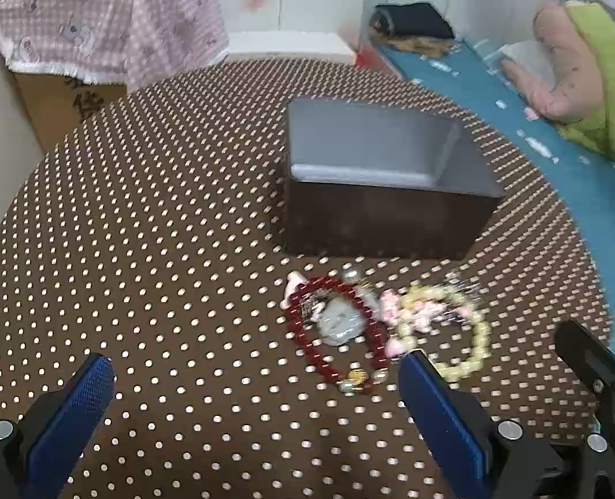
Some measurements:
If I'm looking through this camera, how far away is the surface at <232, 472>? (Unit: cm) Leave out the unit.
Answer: 15.7
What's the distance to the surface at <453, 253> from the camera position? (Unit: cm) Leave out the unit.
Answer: 25.5
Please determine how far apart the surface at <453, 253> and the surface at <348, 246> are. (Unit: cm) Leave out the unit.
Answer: 8.4
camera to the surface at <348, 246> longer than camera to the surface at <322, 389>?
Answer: yes
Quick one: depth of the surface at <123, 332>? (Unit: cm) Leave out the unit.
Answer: 19.6
